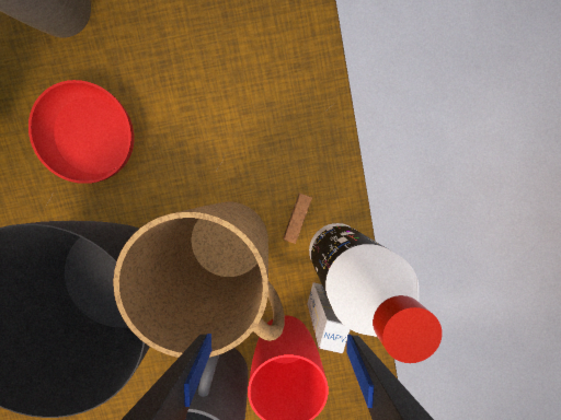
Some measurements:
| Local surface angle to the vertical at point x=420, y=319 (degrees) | 90° |
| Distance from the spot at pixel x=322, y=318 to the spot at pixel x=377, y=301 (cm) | 9 cm |
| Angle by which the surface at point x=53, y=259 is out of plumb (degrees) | 14° |
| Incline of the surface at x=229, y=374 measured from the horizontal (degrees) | 88° |
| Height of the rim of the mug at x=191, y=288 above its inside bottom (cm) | 12 cm |
